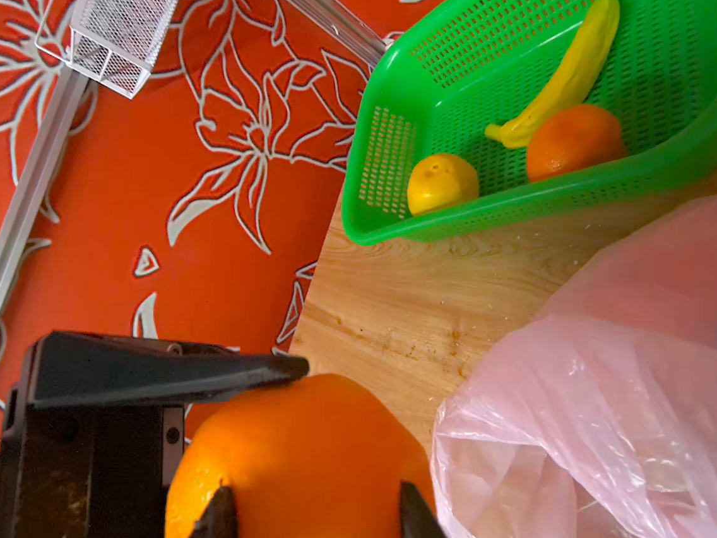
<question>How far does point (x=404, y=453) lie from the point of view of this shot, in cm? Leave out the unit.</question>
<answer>9.3</answer>
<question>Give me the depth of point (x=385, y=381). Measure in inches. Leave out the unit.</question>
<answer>20.5</answer>
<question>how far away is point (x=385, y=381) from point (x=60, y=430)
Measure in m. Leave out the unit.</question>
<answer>0.427</answer>
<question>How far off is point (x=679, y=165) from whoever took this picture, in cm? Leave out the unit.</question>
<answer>30.8</answer>
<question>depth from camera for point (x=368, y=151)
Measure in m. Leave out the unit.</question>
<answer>0.552</answer>
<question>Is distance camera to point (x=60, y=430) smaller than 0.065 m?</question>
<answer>no</answer>
